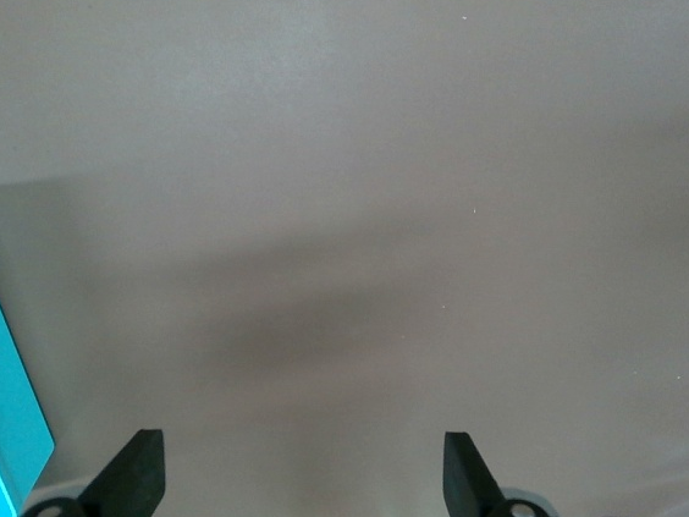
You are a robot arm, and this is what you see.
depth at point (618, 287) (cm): 57.6
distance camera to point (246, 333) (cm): 52.6
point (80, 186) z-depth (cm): 46.5
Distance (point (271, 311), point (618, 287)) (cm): 41.7
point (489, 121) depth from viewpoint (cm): 50.5
